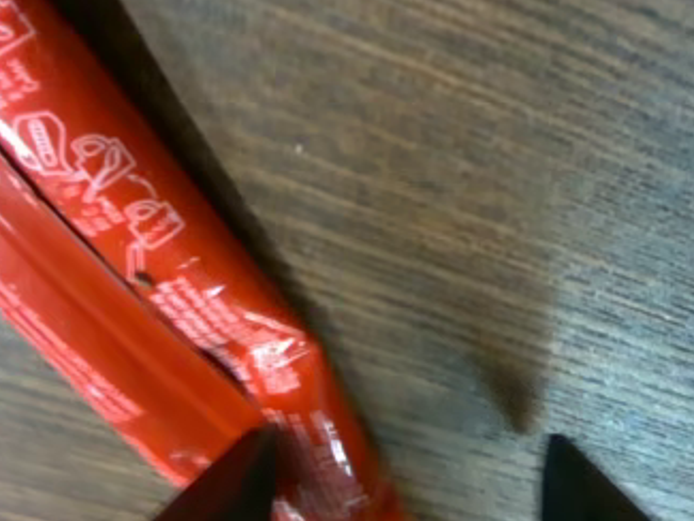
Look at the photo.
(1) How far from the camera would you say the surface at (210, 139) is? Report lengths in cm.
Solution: 7.9
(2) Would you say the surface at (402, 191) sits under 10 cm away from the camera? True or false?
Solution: True
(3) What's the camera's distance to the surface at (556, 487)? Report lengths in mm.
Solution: 83
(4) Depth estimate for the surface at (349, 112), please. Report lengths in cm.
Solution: 7.6
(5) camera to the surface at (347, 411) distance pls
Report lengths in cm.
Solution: 9.7
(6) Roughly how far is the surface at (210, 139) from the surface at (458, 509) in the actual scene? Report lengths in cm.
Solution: 6.9
